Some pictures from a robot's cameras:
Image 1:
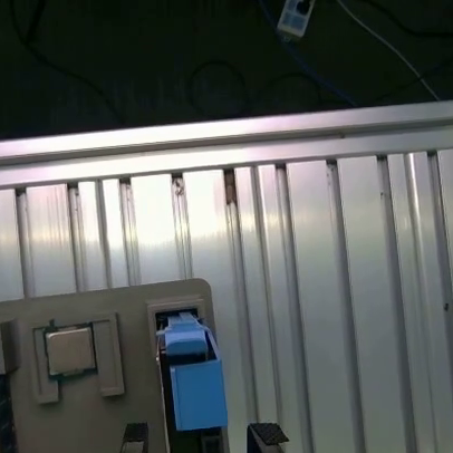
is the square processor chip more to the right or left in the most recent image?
left
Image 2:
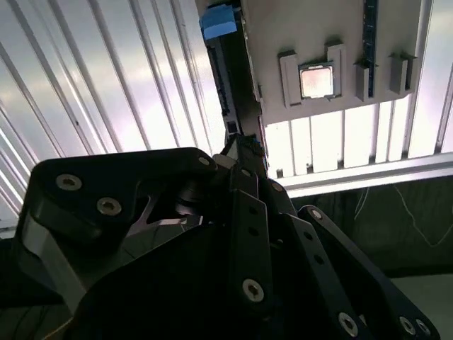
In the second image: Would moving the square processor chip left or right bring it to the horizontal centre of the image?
left
